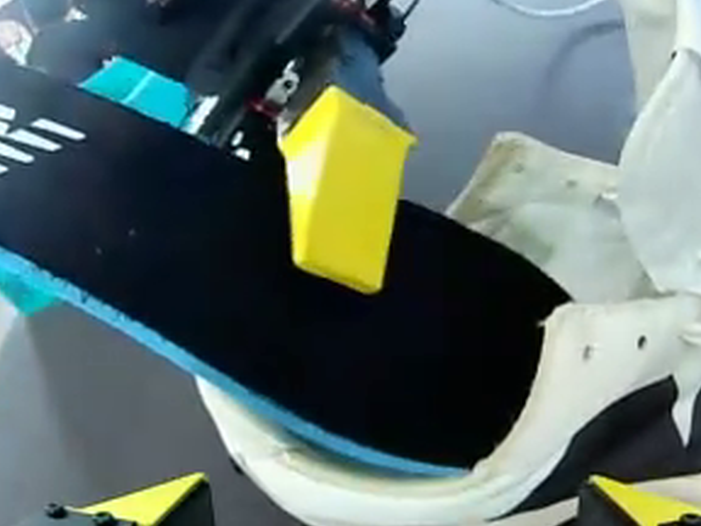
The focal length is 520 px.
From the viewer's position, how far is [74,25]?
63.18 inches

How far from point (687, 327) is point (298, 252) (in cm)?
10.6

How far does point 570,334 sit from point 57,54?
6.802 feet

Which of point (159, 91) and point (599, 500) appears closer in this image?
point (599, 500)

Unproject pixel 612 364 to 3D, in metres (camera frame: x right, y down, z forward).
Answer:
(0.068, 0.026, 0.120)

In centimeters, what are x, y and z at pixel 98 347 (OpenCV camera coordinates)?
(-21.7, 6.9, 40.0)

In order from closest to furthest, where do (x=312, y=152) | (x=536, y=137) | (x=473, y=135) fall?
(x=312, y=152) < (x=536, y=137) < (x=473, y=135)

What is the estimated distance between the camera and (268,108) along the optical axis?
169mm

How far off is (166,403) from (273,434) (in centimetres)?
20.9

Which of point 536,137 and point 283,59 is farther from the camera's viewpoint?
point 536,137

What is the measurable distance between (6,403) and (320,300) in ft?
1.546

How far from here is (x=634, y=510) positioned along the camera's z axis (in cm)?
7.7

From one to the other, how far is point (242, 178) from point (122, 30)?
3.74 inches

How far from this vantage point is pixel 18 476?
1.084 feet

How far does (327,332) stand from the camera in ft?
0.357

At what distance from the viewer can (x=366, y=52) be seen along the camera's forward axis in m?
0.145

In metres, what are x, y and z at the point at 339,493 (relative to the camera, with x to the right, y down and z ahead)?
(-0.004, 0.061, 0.127)

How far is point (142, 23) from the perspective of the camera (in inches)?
6.21

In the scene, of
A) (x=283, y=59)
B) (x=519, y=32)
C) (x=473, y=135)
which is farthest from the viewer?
(x=519, y=32)

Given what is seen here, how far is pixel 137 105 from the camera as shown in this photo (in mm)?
373

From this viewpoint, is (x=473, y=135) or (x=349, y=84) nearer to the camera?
(x=349, y=84)

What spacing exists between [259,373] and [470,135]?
1.086ft

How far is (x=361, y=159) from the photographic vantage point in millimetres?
115
